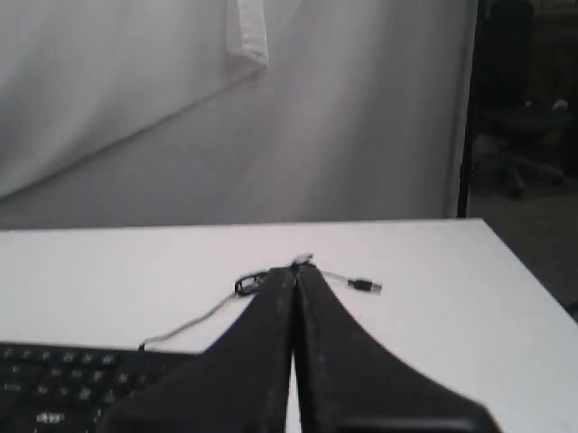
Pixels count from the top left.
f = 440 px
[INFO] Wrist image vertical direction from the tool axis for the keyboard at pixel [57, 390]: down
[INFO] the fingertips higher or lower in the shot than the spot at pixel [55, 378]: higher
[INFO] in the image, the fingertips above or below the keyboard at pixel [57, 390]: above
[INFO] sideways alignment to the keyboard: 188mm left
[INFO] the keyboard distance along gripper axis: 190mm
